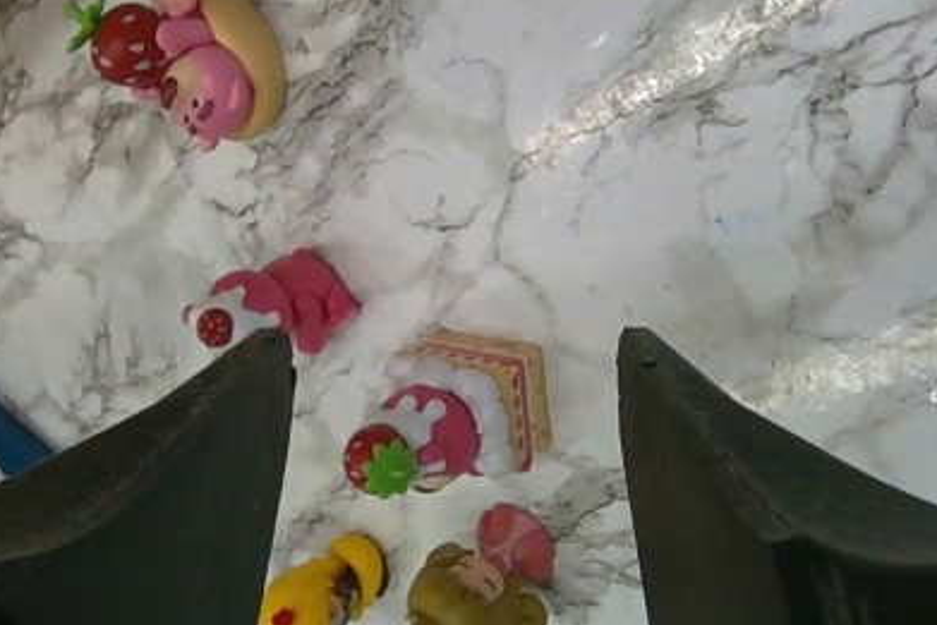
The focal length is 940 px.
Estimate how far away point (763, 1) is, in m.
0.246
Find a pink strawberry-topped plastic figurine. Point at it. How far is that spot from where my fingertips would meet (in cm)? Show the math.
Where the fingertips would meet: pixel (452, 352), depth ≈ 14.9 cm
Pink strawberry-topped plastic figurine: pixel (295, 295), depth ≈ 35.1 cm
Ahead = object depth − fingertip depth = 35.1 − 14.9 = 20.2 cm
Right of the fingertips ≈ -6.7 cm
Down from the fingertips ≈ 0.6 cm
Straight-line distance = √(ahead² + right² + down²) = √(20.2² + (-6.7)² + 0.6²) = 21.3 cm
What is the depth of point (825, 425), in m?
0.267
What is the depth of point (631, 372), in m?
0.134
